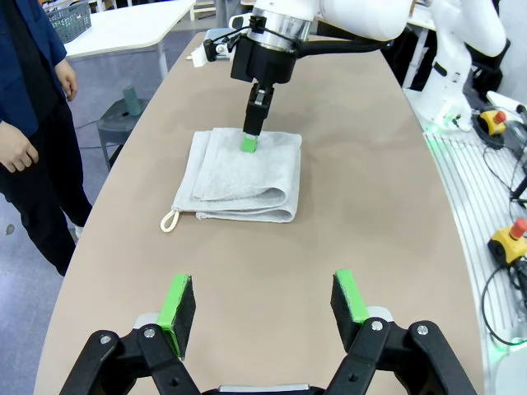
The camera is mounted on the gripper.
the towel, width
Measure in cm. Round it.

18cm

How much is the distance from the towel located at <229, 183> to the basket located at <70, 20>? Measure in cm. Round it.

114cm

Depth reading at the basket? Measure in cm. Round it.

90cm

